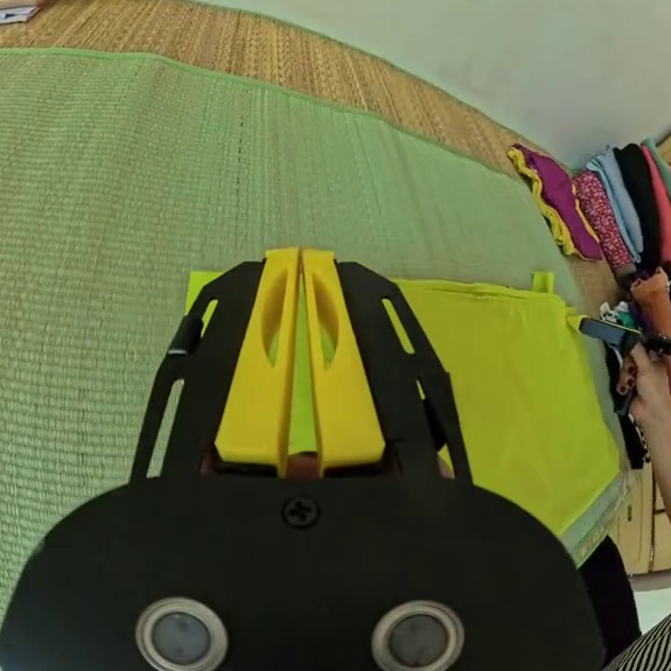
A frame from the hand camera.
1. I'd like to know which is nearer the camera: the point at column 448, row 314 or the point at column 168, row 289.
the point at column 168, row 289
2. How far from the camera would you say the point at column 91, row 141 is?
266 mm
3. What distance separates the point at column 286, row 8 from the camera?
478 mm
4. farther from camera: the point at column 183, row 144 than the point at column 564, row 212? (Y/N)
N
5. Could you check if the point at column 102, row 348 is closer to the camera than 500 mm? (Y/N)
Y
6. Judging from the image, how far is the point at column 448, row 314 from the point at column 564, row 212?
701 mm
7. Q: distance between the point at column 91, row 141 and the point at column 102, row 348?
247 mm
